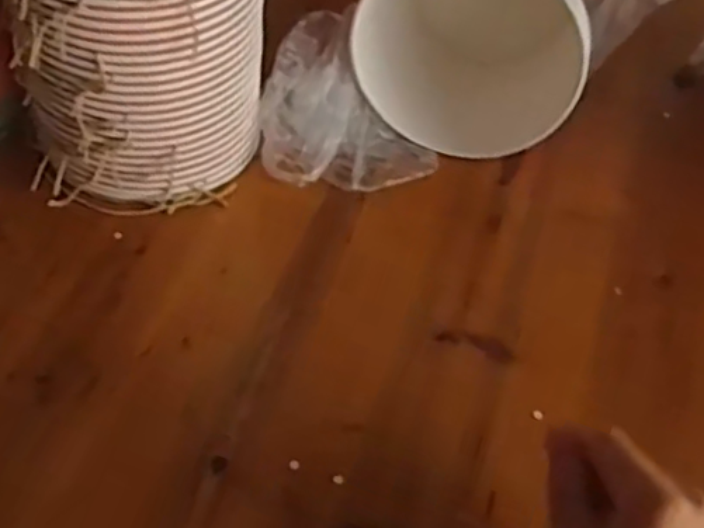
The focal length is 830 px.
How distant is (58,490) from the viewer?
0.46 metres

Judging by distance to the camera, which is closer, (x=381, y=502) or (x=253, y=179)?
(x=381, y=502)

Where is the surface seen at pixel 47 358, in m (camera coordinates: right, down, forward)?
(-0.188, 0.058, 0.509)

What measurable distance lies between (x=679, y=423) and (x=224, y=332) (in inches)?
11.26

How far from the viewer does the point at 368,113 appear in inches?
24.83

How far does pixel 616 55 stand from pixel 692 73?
0.216ft

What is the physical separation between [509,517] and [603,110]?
15.04 inches

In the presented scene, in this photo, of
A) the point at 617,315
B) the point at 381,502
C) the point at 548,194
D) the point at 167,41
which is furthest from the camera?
the point at 548,194

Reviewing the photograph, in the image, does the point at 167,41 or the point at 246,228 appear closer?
the point at 167,41

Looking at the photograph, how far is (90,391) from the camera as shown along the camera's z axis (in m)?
0.50

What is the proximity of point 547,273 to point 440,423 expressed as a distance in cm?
14.8

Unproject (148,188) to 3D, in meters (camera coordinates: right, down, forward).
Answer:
(-0.139, -0.051, 0.562)

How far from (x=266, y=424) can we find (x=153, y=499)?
7.4 cm

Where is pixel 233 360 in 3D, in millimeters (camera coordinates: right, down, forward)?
(-73, 59, 514)

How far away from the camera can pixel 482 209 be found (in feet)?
2.00

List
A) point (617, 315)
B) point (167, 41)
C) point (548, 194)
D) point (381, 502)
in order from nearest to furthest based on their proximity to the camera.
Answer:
1. point (381, 502)
2. point (167, 41)
3. point (617, 315)
4. point (548, 194)

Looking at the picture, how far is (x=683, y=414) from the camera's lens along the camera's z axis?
0.53 meters

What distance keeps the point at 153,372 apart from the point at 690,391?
1.096ft

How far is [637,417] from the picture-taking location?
52.4 cm

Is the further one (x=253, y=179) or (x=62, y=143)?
(x=253, y=179)

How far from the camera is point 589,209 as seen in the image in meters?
0.62

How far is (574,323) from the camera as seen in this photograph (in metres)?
0.56

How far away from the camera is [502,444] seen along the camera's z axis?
48.9 cm
